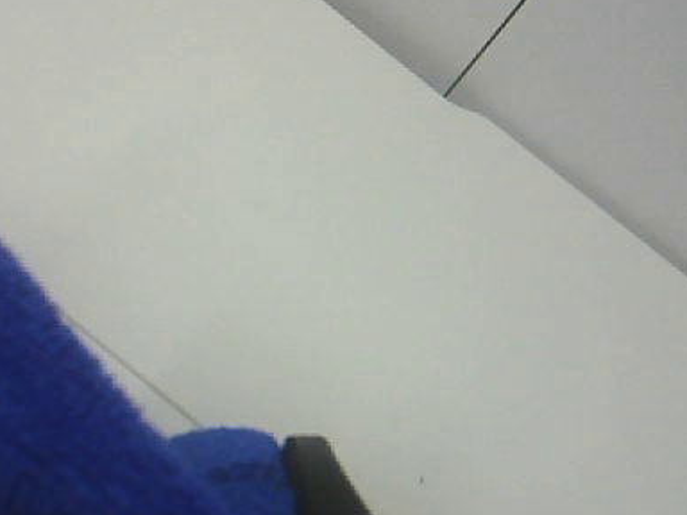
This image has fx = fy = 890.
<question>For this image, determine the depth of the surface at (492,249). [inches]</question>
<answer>about 36.0 in</answer>
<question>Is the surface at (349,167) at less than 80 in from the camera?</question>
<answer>yes</answer>
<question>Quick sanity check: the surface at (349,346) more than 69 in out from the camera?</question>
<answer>no</answer>
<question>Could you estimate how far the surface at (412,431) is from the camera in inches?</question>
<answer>about 28.9 in</answer>
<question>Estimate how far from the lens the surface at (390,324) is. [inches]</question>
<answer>about 31.0 in</answer>
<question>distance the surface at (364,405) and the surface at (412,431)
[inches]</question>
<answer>about 1.8 in</answer>
